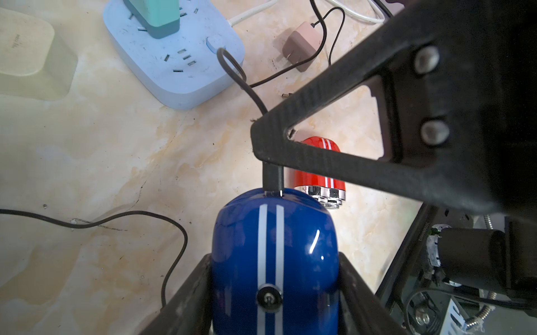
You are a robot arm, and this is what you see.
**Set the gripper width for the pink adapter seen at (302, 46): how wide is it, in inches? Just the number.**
1.4

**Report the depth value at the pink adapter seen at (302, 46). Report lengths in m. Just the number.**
0.230

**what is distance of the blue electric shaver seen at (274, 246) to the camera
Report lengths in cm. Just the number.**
7.1

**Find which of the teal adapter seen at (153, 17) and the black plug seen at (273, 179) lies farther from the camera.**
teal adapter

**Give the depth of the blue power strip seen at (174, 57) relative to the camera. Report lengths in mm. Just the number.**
160

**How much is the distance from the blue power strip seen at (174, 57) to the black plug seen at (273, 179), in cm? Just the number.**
14.5

